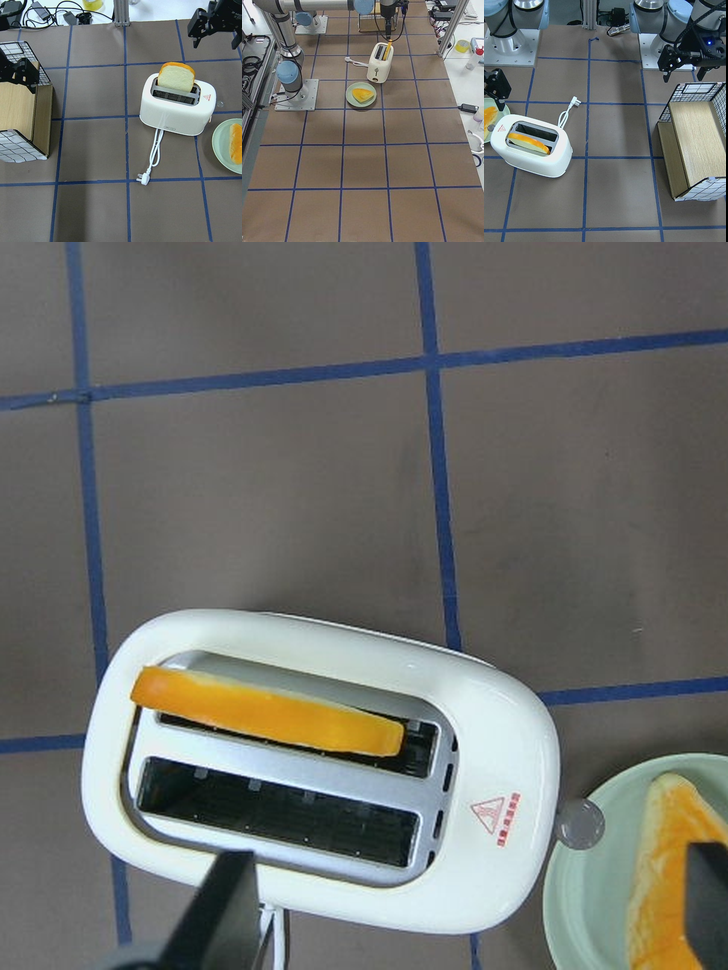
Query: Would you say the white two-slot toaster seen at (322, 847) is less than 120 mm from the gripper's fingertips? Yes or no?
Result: No.
